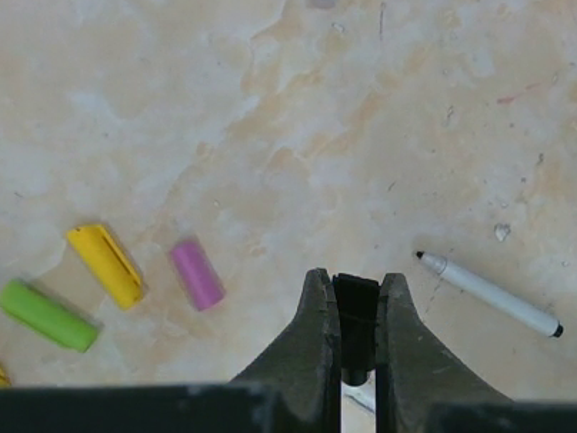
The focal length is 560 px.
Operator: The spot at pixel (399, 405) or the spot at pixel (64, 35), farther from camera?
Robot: spot at pixel (64, 35)
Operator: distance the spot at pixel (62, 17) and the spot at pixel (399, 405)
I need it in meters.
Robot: 0.250
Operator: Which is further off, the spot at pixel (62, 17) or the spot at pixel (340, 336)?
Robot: spot at pixel (62, 17)
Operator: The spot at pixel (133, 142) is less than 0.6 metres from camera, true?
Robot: Yes.
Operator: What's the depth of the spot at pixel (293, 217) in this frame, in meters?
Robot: 0.266
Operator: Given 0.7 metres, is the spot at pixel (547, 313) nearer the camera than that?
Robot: Yes.
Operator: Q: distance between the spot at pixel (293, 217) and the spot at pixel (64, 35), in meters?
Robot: 0.130
